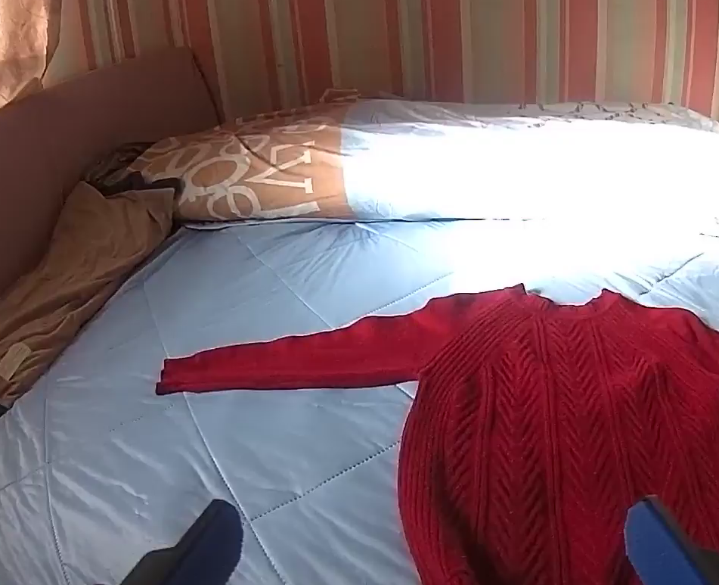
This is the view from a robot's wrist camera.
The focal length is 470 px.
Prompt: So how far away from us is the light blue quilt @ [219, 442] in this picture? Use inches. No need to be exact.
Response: 21 in

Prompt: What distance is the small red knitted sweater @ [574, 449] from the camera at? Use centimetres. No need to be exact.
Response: 43 cm

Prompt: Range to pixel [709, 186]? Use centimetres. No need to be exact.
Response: 83 cm

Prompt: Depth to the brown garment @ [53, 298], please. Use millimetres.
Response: 858 mm

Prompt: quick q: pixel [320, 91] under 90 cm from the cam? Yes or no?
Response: no

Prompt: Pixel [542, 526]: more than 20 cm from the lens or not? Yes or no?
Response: yes

